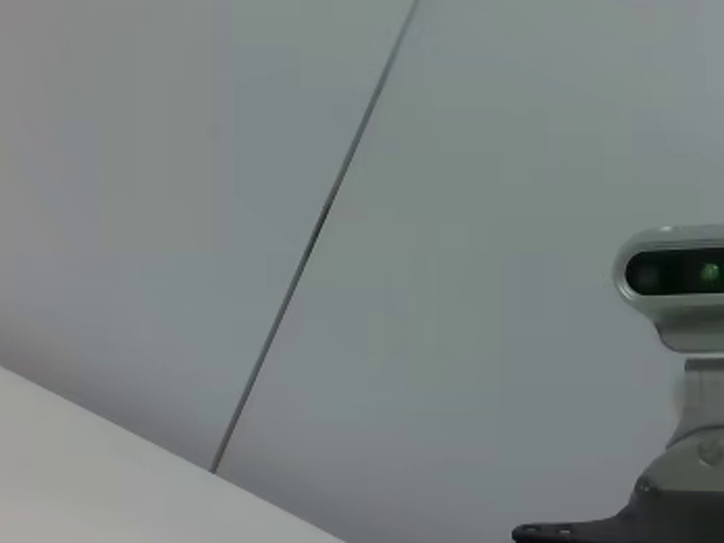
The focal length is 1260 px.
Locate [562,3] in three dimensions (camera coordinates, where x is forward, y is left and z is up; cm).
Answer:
(86.2, -13.7, 18.4)

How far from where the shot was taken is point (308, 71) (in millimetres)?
896

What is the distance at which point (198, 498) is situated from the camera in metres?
0.78

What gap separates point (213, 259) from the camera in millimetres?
906

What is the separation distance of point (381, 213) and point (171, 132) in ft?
0.55

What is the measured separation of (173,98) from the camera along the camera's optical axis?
914mm

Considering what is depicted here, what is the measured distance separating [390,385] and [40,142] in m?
0.32

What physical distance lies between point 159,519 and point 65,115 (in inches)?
13.98

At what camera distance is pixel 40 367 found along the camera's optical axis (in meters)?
0.93

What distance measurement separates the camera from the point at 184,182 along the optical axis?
0.91 meters

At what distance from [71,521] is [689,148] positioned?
0.47 m

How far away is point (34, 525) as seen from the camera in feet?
2.00

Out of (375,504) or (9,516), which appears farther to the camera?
(375,504)

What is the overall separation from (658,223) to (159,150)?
1.167ft

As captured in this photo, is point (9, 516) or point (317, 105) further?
point (317, 105)

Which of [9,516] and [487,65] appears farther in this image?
[487,65]

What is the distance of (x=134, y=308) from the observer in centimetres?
91.6

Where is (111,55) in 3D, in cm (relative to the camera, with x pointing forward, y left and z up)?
(92.4, 18.4, 15.9)

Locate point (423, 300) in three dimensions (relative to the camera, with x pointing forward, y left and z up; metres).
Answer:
(0.876, -0.042, -0.020)

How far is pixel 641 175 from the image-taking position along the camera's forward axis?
849mm

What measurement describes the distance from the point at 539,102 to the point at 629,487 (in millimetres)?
265
